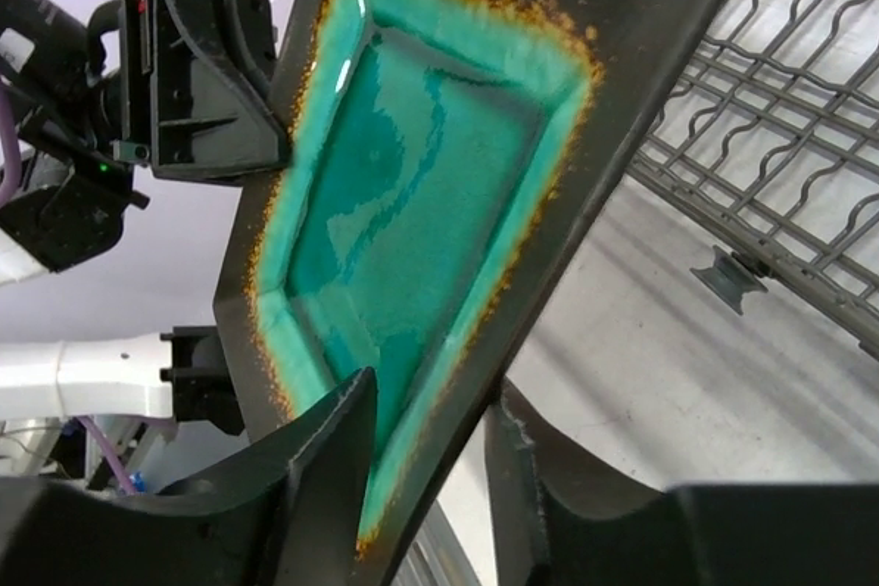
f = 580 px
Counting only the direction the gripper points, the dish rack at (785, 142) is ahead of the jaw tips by 8in.
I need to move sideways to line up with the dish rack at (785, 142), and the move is 8in to the right.
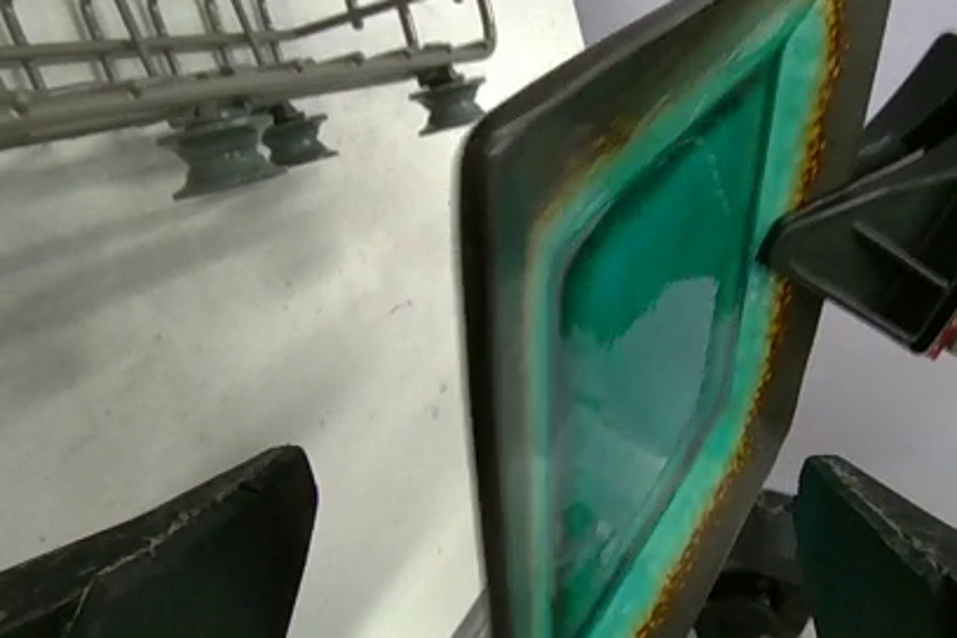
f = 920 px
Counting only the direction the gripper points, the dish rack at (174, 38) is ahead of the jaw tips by 8in.
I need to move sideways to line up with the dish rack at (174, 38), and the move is 5in to the left.
